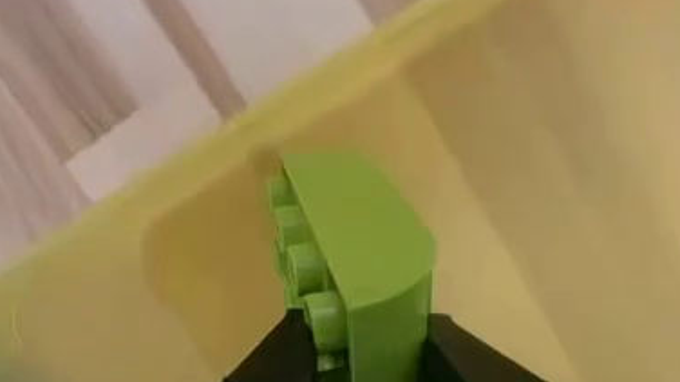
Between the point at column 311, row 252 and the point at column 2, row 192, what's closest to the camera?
the point at column 311, row 252
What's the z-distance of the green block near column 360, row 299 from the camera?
0.084 metres
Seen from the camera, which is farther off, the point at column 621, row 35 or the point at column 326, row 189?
the point at column 621, row 35
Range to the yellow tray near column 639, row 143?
0.146 metres
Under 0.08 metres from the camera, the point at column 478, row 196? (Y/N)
N
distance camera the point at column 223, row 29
0.144 metres
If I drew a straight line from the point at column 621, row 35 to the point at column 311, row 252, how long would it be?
0.093 metres
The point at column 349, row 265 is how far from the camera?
0.092 metres
